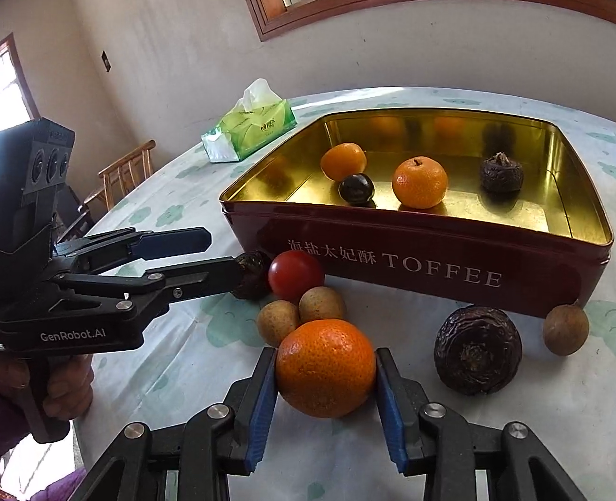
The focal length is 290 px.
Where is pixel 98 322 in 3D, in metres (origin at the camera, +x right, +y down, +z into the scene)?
(-0.081, 0.025, 0.087)

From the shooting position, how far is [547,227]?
0.148 meters

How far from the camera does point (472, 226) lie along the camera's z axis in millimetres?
103

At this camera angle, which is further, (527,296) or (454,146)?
(454,146)

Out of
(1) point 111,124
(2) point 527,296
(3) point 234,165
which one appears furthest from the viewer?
(1) point 111,124

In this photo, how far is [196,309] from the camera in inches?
7.47

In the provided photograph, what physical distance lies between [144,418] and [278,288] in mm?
118

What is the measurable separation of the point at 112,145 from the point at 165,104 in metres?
1.246

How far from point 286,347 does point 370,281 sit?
0.074m

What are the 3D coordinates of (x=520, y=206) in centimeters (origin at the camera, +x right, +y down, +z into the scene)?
(15.6, -3.8, 17.0)

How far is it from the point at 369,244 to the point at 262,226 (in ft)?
0.230

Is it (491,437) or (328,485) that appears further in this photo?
(328,485)

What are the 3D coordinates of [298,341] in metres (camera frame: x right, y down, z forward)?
(-0.004, 0.033, 0.103)

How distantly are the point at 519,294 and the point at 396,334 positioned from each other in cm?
6.5

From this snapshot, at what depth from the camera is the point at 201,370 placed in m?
0.150

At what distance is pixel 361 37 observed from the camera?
23.38 inches

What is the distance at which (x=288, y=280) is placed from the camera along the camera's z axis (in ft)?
0.497

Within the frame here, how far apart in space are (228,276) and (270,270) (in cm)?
2.4

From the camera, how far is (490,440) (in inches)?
2.25

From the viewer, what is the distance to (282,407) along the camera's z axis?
0.119 meters

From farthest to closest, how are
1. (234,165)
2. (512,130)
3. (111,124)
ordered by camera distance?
(111,124) > (234,165) > (512,130)

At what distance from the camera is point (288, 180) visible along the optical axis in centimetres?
25.8

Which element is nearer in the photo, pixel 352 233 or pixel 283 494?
pixel 283 494
